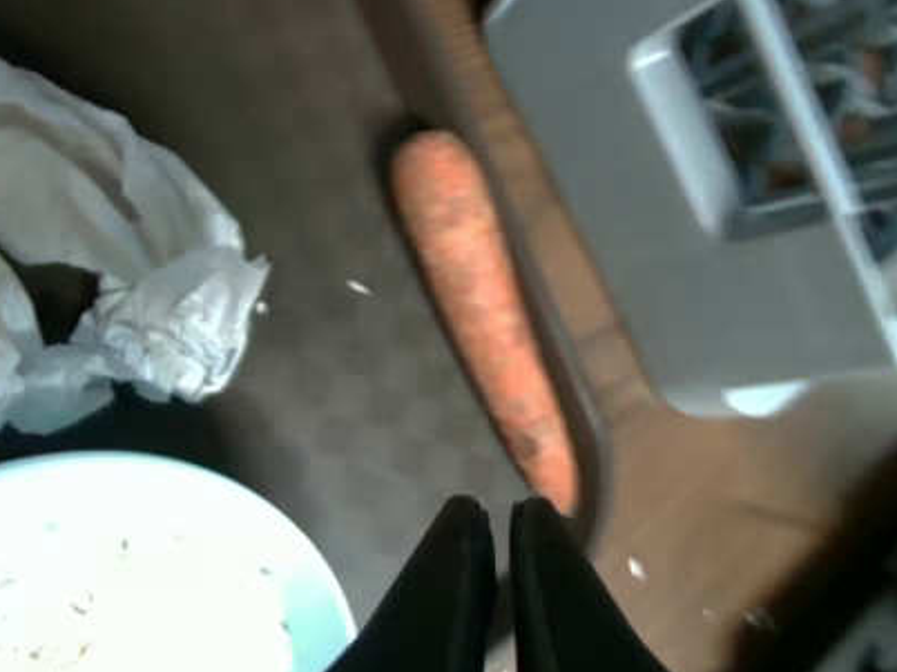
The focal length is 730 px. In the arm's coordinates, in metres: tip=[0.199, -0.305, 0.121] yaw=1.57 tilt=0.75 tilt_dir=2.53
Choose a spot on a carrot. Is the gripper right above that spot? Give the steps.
Carrot: pixel (436, 177)
Going straight down, the gripper lands at: (280, 449)
Error right in the picture: about 0.035 m
Error up in the picture: about 0.077 m
Picture right, in the arm's axes = (cos(yaw), sin(yaw)) = (cos(1.57), sin(1.57)) = (0.001, 1.000)
Picture up, in the arm's axes = (-sin(yaw), cos(yaw)) = (-1.000, 0.001)
Move = error right * picture right + error up * picture up = 0.035 * (0.001, 1.000) + 0.077 * (-1.000, 0.001) = (-0.077, 0.035) m
Target = tip + move = (0.199, -0.305) + (-0.077, 0.035) = (0.122, -0.270) m
Distance to move = sqrt((-0.077)^2 + 0.035^2) = 0.085 m
Lined up (within 0.02 m)? 0.085 >= 0.02, so no
